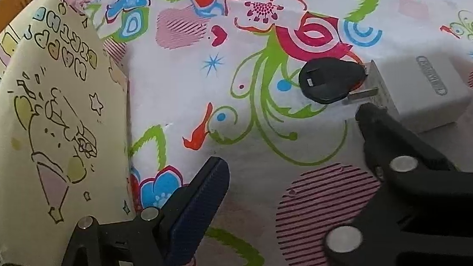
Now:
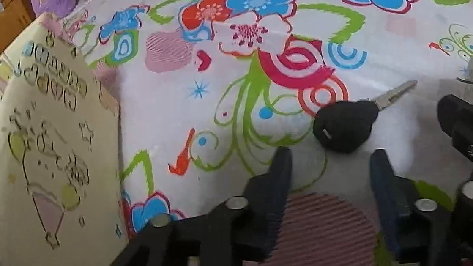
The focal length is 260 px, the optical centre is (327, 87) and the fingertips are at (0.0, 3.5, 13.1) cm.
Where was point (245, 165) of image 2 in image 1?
[265, 138]
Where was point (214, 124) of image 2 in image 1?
[230, 96]
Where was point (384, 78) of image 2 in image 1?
[400, 55]
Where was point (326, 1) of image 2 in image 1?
out of view
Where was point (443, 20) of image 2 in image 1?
[453, 5]
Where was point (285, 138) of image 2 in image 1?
[303, 109]
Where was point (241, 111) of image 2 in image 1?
[259, 84]
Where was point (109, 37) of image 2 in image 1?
[117, 16]
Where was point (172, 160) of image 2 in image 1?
[187, 135]
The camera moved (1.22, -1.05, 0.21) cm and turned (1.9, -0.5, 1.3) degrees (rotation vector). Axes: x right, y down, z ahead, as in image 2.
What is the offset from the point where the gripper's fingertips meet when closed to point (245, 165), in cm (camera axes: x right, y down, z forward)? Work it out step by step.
Same point in image 1: (265, 138)
Lens distortion: too large to triangulate
Depth by eye ≈ 12.9 cm
Right of the camera ≈ -4.4 cm
Down from the camera ≈ 4.2 cm
From the fingertips = (right, down, depth) − fingertips = (-4.4, 4.2, 12.9) − (0.0, 3.5, 13.1) = (-4.4, 0.7, -0.2) cm
Between the fingers? maybe
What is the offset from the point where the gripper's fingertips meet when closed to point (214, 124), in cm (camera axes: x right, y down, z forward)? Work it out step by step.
Same point in image 1: (230, 96)
Lens distortion: too large to triangulate
Depth by eye ≈ 14.5 cm
Right of the camera ≈ -6.9 cm
Down from the camera ≈ 2.2 cm
From the fingertips = (right, down, depth) − fingertips = (-6.9, 2.2, 14.5) − (0.0, 3.5, 13.1) = (-6.9, -1.3, 1.4) cm
Between the fingers? no
